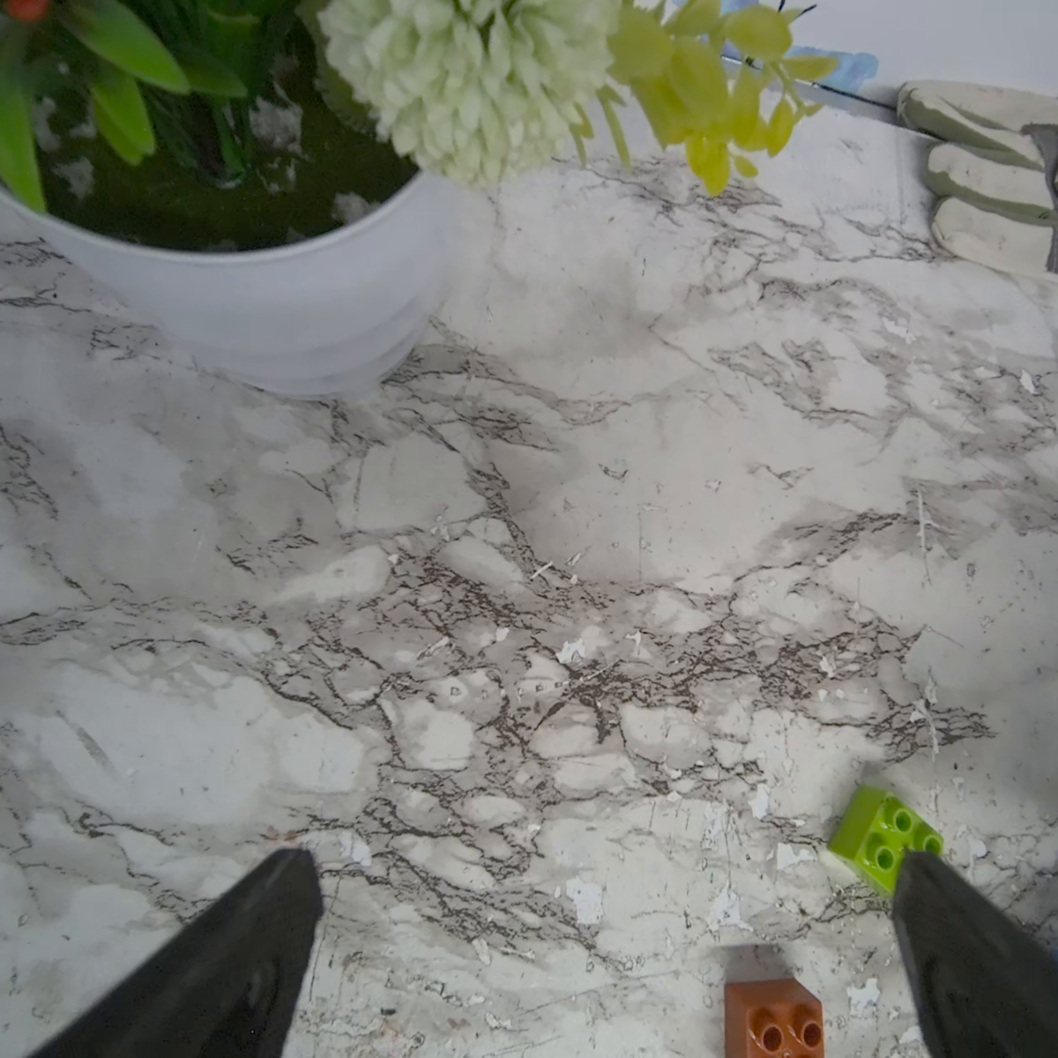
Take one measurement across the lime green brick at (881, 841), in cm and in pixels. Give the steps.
Real size ≈ 3.2 cm
Edge pixels: (857, 870), (910, 809)
Size in pixels = √((910 − 857)² + (870 − 809)²) = 81 px
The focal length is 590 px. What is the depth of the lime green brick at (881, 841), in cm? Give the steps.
Depth = focal length × real size / size in pixels = 590 × 3.2 / 81 = 23.3 cm
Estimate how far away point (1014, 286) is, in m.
0.343
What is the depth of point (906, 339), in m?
0.319
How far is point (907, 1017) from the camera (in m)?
0.247
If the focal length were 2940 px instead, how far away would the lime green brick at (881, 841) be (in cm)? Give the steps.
Depth = focal length × real size / size in pixels = 2940 × 3.2 / 81 = 116.1 cm
